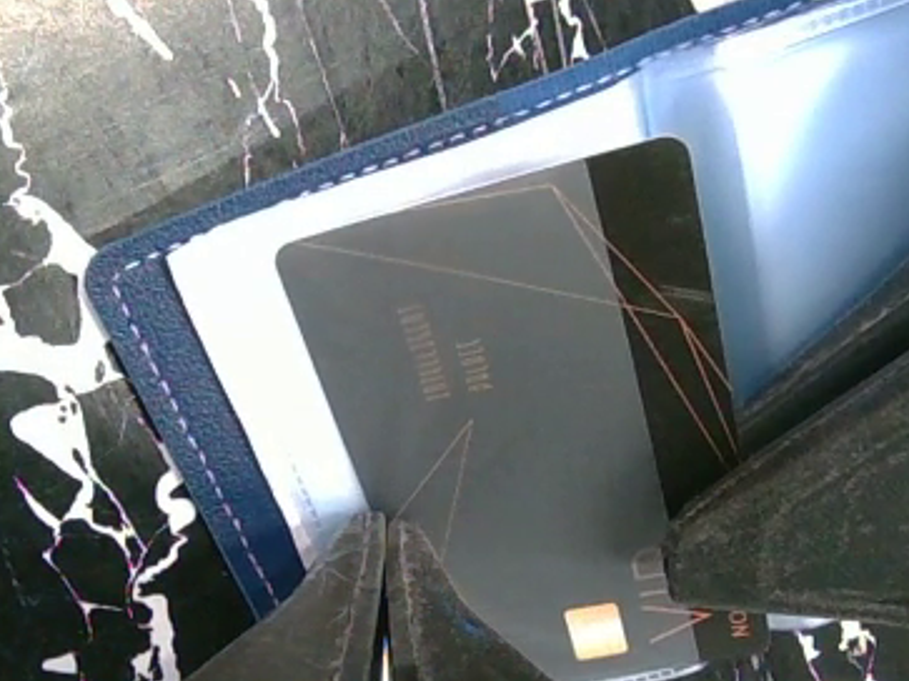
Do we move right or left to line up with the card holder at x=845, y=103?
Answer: Right
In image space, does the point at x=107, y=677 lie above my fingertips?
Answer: No
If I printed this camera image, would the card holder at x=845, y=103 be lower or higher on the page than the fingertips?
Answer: Higher
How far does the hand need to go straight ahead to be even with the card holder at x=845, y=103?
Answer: About 32 mm
